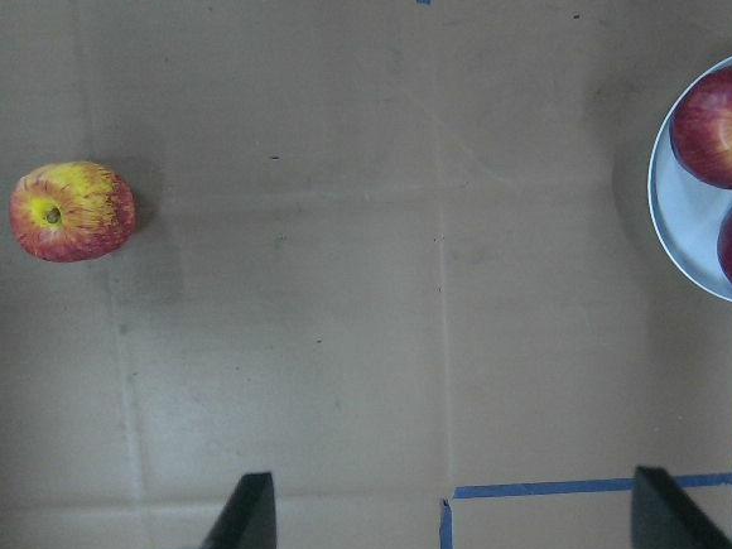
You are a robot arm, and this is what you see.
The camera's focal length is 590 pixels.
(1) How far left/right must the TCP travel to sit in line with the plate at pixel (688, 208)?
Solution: 7.6 in right.
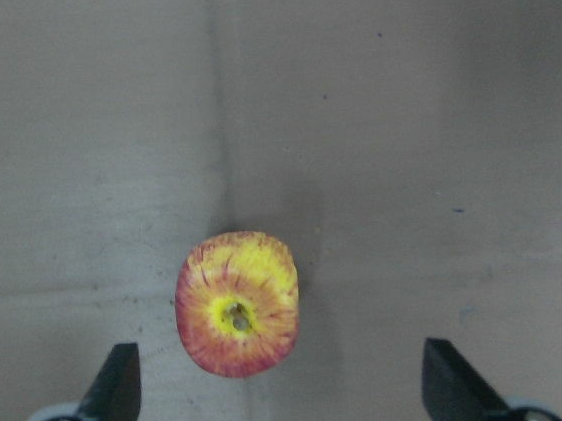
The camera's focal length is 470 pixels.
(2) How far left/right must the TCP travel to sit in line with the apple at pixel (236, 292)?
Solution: 0.6 in left.
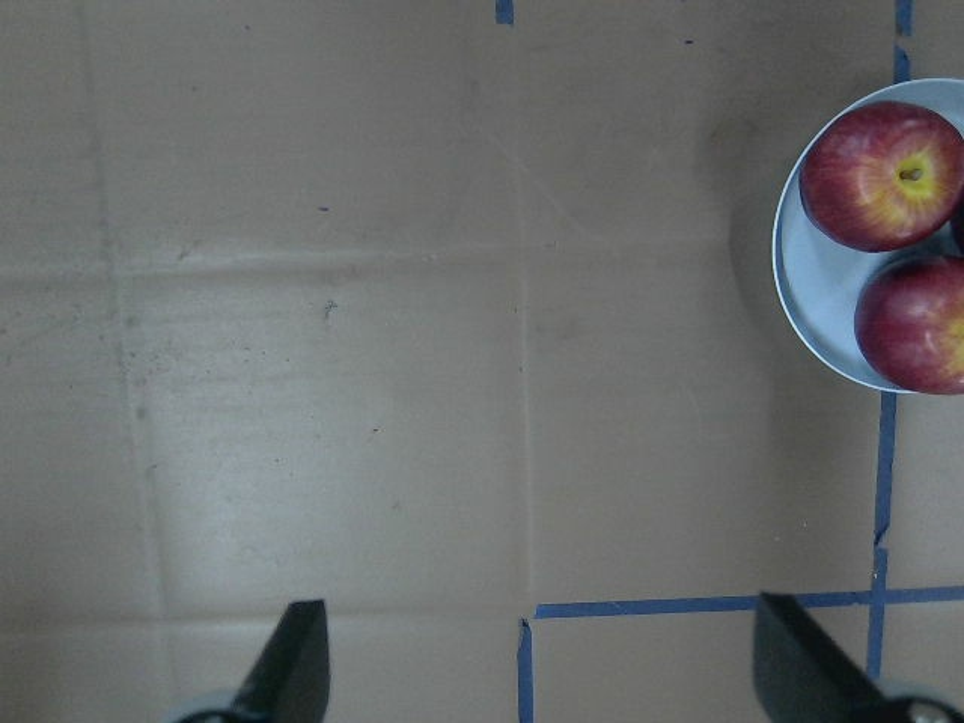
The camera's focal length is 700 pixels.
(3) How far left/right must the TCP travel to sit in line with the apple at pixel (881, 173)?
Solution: 7.4 in right.
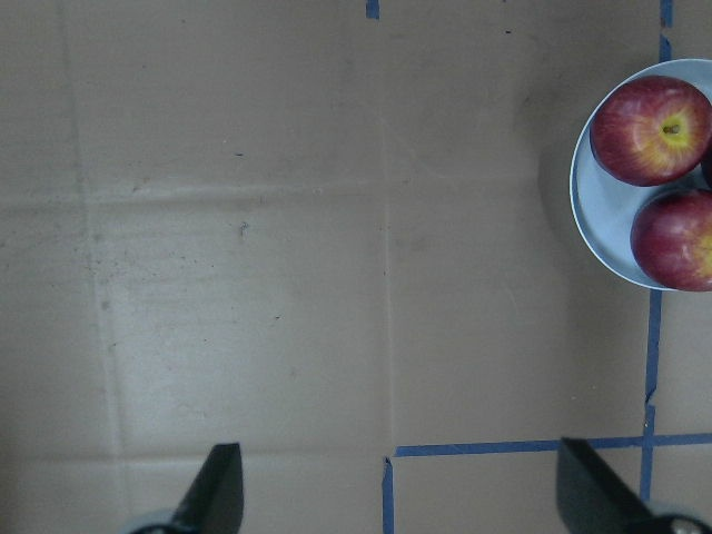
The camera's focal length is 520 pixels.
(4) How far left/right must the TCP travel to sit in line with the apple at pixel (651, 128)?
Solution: 7.4 in right.
